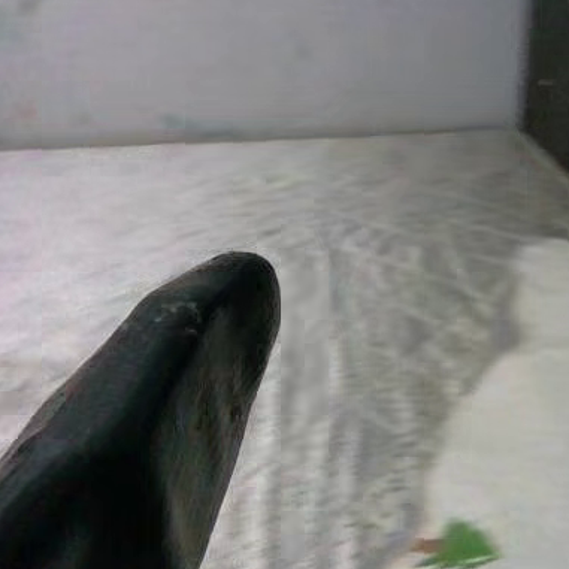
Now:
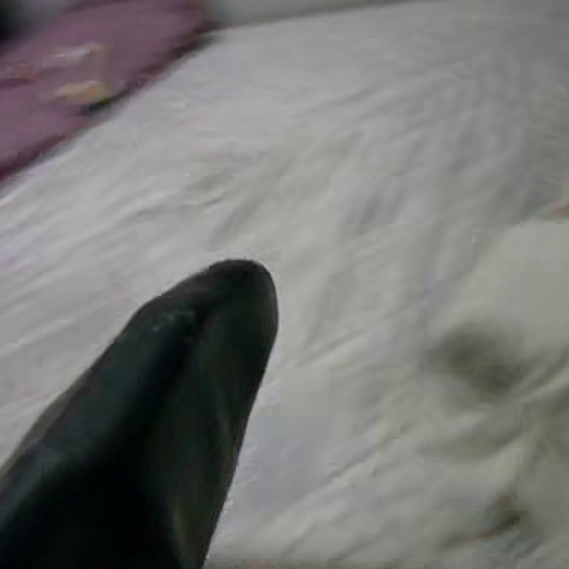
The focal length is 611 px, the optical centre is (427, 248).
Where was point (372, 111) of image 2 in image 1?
hidden
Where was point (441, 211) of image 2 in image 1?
[280, 453]
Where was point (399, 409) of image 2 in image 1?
out of view
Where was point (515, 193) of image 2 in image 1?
[351, 426]
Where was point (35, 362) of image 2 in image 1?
out of view
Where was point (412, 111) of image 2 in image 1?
hidden
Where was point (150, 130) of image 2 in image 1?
out of view
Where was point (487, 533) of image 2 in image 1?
out of view
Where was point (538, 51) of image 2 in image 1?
[351, 234]
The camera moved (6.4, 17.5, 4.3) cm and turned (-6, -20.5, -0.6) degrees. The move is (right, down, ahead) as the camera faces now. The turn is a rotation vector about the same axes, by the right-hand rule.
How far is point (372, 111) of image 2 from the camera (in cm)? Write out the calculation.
Same point in image 1: hidden, so can't triangulate
Estimated depth ≈ 85.1 cm
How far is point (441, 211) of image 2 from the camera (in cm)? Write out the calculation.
Same point in image 1: (280, 453)
Lens distortion: small
Without the rotation = (280, 453) rotated by (6, 20.5, 0.6) degrees = (501, 380)
Parallax in y = 380 - 211 = 169 px
Pixels from centre = 380 - 248 = 132 px
Depth = (focal length * move down - pixels from centre * move ahead) / parallax = (611 * 17.5 - 132 * 4.3) / 169 = (10692.5 - 567.6) / 169 = 10124.9 / 169 = 59.9 cm
